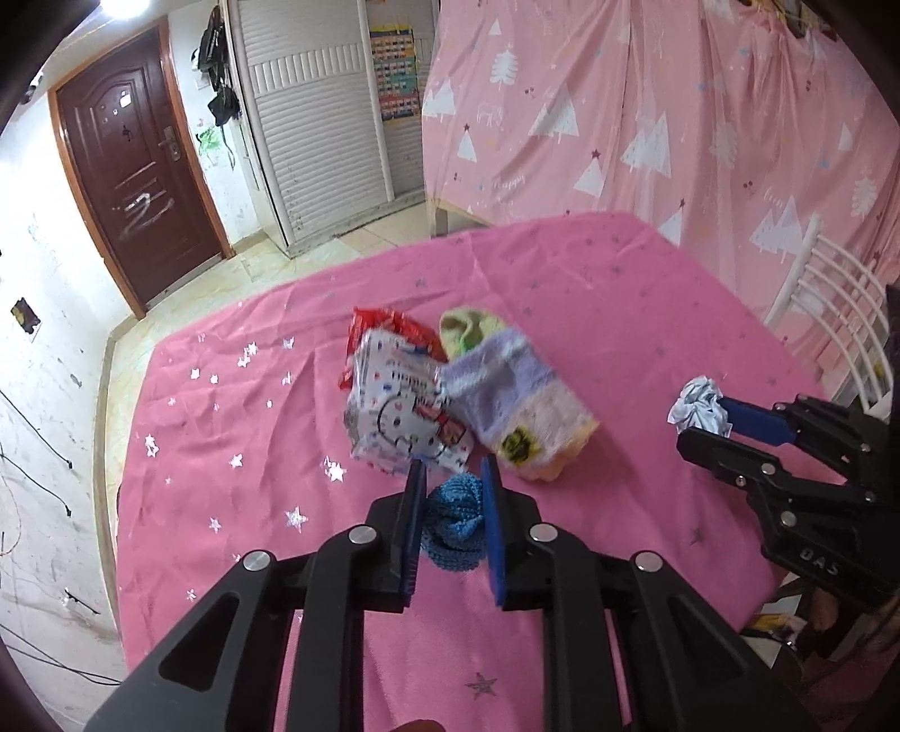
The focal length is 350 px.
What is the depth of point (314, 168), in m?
1.59
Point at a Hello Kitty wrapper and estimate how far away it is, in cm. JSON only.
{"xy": [403, 420], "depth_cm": 15.3}
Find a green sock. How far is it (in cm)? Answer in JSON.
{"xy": [471, 328], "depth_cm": 18.4}
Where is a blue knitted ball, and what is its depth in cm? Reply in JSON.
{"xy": [457, 520], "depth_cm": 10.8}
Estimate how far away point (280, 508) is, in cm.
16.1
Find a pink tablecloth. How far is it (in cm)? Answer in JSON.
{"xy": [562, 315], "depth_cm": 24.6}
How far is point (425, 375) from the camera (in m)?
0.17
